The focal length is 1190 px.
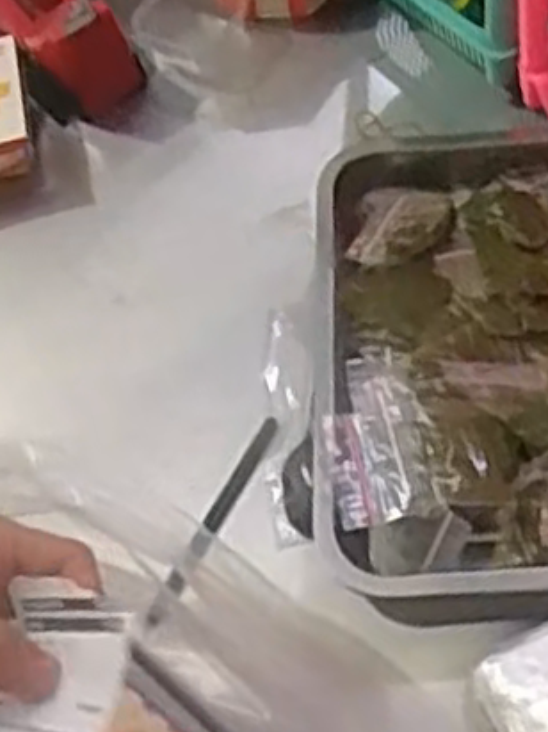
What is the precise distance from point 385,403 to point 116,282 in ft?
0.785

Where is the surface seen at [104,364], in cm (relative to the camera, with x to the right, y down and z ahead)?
(-11.3, -0.2, 81.6)

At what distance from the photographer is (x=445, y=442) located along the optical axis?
0.670 meters

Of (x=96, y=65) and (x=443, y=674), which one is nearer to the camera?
(x=443, y=674)

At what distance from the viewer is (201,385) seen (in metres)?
0.784

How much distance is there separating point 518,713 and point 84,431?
1.098 ft

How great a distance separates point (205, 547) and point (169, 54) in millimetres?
427

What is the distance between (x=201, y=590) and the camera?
2.175 feet

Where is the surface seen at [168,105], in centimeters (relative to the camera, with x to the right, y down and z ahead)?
(-8.3, -20.3, 92.5)

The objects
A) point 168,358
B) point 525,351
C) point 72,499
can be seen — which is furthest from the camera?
point 168,358

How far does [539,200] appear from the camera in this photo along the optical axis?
31.26 inches

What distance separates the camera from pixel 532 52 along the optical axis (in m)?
0.803

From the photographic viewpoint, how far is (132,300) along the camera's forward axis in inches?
32.88

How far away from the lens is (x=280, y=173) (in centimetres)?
97.6

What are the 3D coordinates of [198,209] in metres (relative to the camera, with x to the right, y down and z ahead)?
(-0.055, -0.113, 0.862)

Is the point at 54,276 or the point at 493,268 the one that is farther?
the point at 54,276

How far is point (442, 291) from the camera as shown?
0.757 meters

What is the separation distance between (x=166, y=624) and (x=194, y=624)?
0.050 feet

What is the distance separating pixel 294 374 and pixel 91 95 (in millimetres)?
307

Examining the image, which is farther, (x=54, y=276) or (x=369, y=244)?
(x=54, y=276)

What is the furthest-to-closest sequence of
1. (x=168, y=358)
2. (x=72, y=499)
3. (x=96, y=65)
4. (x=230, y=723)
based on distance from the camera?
(x=96, y=65) → (x=168, y=358) → (x=230, y=723) → (x=72, y=499)

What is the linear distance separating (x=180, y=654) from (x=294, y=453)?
0.443 ft

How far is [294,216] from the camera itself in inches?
32.40
